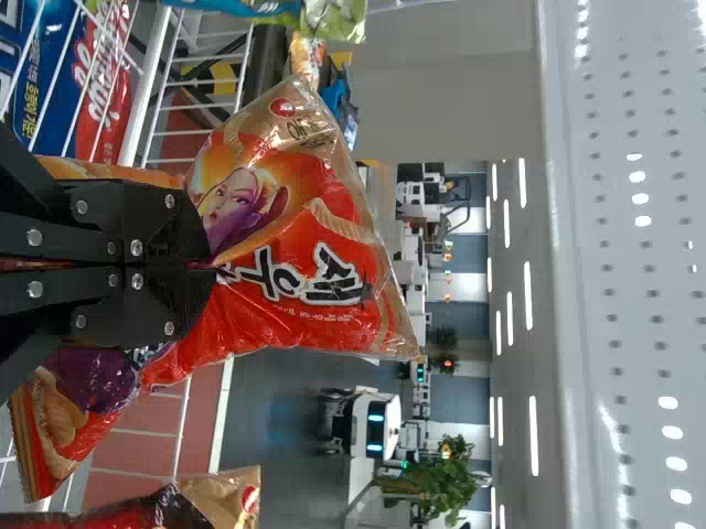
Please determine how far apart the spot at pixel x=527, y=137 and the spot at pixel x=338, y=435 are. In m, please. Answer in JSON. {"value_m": 3.122}
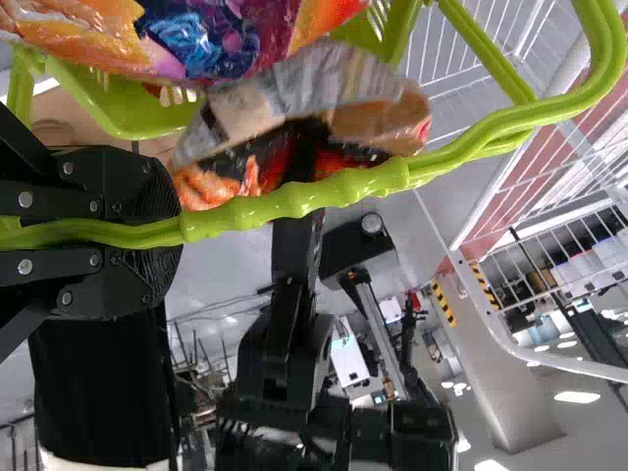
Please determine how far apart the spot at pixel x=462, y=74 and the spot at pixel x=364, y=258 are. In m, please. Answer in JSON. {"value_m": 2.015}
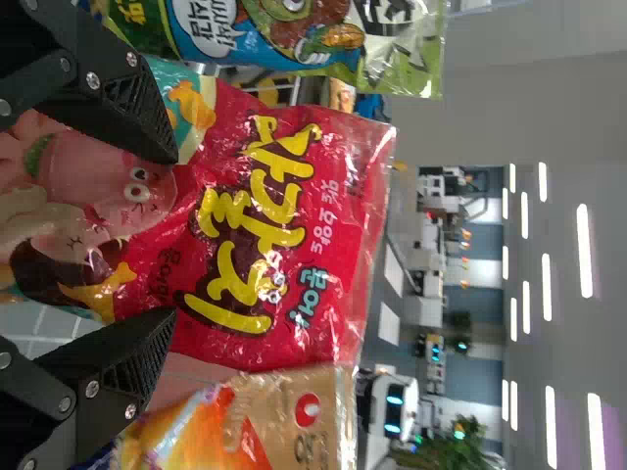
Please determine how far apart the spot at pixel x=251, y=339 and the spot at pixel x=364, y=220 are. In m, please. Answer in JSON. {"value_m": 0.074}
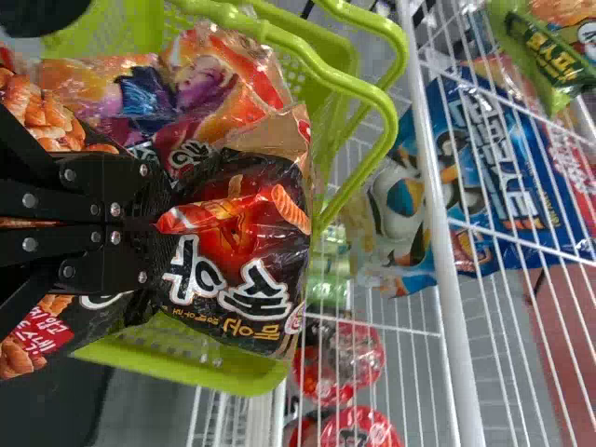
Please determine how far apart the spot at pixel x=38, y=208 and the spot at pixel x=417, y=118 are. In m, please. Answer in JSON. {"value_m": 0.257}
